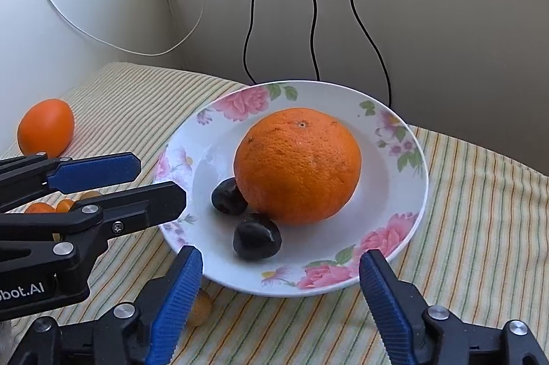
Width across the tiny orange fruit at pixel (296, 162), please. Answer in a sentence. I'd put it at 67 millimetres.
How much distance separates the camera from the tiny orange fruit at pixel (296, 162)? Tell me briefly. 144 millimetres, roughly.
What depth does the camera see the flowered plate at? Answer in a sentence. Its depth is about 155 millimetres.
